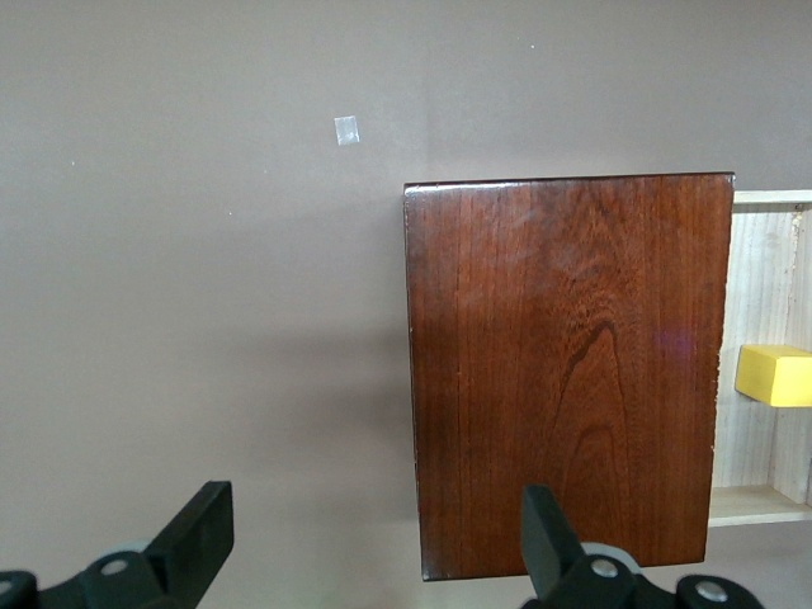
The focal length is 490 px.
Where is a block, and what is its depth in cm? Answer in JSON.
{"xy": [774, 373], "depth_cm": 46.0}
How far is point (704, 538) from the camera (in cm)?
43.5
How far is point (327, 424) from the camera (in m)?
0.618
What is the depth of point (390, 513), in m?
0.644
